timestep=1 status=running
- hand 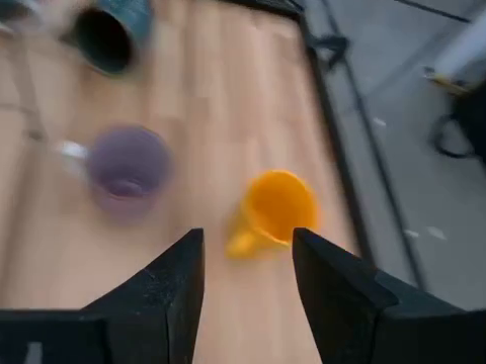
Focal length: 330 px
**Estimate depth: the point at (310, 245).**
Approximately 9 cm

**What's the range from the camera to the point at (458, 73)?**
Approximately 277 cm

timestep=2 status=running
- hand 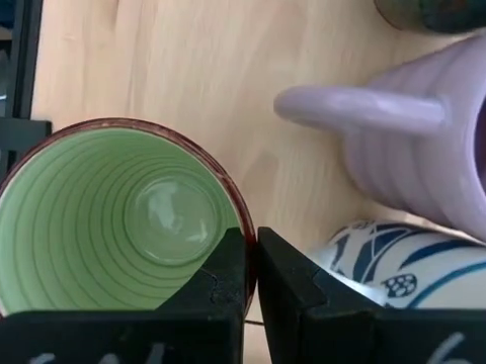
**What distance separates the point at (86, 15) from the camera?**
Approximately 24 cm

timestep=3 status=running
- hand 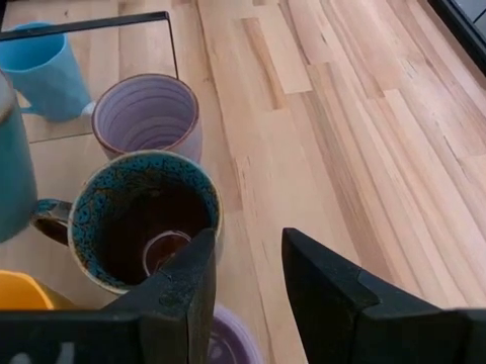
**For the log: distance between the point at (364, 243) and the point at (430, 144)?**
Approximately 17 cm

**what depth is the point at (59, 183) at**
Approximately 34 cm

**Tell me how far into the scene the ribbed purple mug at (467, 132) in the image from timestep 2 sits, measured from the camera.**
Approximately 11 cm

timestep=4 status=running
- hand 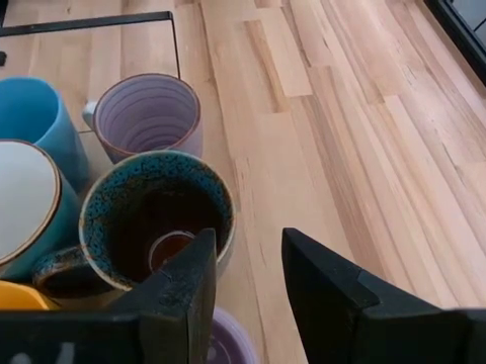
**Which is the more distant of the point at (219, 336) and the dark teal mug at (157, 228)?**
The dark teal mug at (157, 228)

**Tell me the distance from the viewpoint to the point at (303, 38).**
Approximately 54 cm

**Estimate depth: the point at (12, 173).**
Approximately 21 cm

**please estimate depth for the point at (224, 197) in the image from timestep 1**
Approximately 45 cm

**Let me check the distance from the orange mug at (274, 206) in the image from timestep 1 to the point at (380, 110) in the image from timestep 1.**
Approximately 214 cm

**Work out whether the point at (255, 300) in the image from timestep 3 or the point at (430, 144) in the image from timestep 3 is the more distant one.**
The point at (430, 144) in the image from timestep 3

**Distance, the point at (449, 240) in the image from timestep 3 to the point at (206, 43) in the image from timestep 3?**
Approximately 43 cm

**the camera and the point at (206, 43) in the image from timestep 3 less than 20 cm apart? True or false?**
False

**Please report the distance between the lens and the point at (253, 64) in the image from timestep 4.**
Approximately 50 cm

